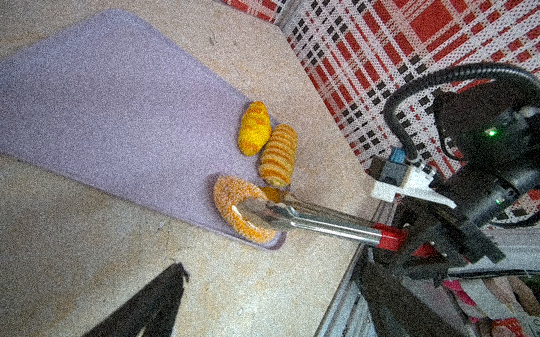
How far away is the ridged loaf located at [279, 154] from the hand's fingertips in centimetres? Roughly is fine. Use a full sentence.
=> The separation between the fingertips and the ridged loaf located at [279, 154] measures 27 centimeters.
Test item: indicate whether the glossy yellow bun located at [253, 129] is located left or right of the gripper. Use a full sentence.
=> In this image, the glossy yellow bun located at [253, 129] sits on the gripper's left.
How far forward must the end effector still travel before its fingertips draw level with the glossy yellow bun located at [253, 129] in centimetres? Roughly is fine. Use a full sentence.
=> Measured along the approach axis, the fingertips are short of the glossy yellow bun located at [253, 129] by 27 centimeters.
